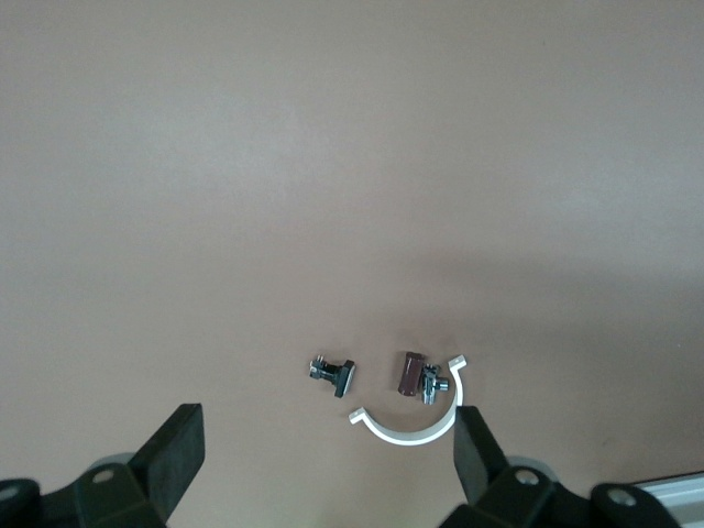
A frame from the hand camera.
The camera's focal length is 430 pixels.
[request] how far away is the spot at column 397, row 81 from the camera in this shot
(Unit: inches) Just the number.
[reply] 23.4
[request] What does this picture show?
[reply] It shows a few small parts, some dark and one white and curved, lying on a plain beige-grey surface, with the black jaws of a gripper at the bottom of the view.
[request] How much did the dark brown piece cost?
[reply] The photo doesn't show its price, so I can't tell.
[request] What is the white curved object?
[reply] It is a white arc-shaped piece, likely plastic, with a small bent tab at each end.
